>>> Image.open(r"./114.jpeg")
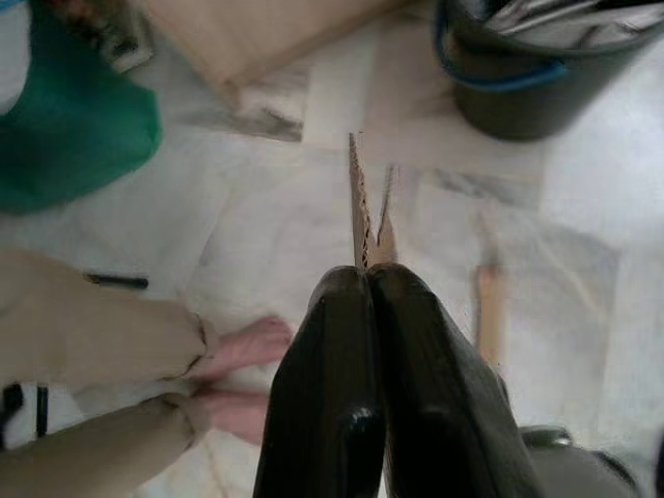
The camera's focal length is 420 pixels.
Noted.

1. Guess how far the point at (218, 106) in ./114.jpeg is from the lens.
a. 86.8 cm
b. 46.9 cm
a
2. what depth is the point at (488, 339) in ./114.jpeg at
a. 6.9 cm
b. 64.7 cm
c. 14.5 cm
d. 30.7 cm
b
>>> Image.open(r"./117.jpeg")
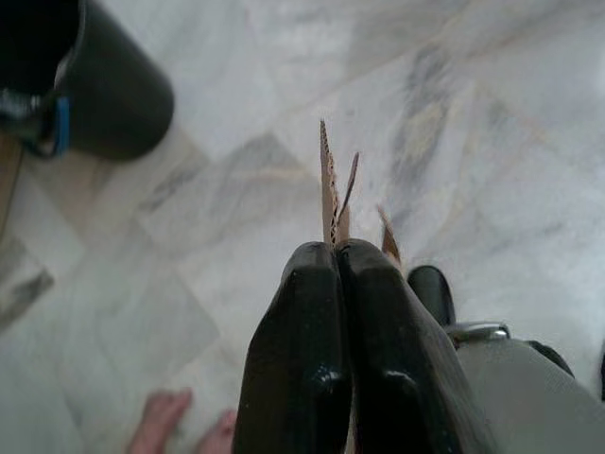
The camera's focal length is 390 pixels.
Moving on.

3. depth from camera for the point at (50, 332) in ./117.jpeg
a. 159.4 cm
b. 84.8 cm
b
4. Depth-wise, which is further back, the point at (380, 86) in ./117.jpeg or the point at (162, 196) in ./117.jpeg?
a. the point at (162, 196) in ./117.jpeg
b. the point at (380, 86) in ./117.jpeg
a
